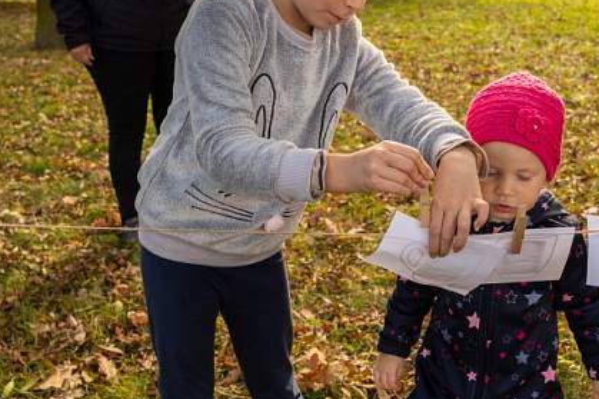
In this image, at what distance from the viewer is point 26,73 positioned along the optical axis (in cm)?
1175

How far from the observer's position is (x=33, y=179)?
6879mm

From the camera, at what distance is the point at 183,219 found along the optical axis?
6.76 feet

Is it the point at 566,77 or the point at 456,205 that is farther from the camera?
the point at 566,77

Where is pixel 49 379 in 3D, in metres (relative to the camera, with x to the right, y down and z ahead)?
(-1.28, 0.93, 3.85)

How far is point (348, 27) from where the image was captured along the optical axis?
2124 mm

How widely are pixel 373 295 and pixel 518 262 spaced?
2.56m

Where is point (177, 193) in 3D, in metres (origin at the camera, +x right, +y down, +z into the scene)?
(-0.33, -0.02, 2.05)

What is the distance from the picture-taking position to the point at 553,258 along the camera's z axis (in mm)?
2024

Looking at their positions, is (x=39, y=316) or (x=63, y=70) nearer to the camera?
(x=39, y=316)

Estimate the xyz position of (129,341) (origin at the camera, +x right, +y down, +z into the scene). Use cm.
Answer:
(-94, 79, 416)

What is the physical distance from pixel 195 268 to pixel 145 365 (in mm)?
2006

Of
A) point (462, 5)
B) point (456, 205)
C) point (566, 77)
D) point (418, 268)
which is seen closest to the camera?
point (456, 205)

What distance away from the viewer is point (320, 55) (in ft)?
6.66

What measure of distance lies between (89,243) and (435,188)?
4092mm

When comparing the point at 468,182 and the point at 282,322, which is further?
the point at 282,322

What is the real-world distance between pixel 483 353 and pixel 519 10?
61.1 feet

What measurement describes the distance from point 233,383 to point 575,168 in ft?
13.4

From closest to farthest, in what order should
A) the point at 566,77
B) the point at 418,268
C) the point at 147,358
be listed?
the point at 418,268 < the point at 147,358 < the point at 566,77

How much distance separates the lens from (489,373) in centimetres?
220

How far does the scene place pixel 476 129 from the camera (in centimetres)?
212

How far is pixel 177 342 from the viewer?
7.21 feet

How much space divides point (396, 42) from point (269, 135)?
12.8m
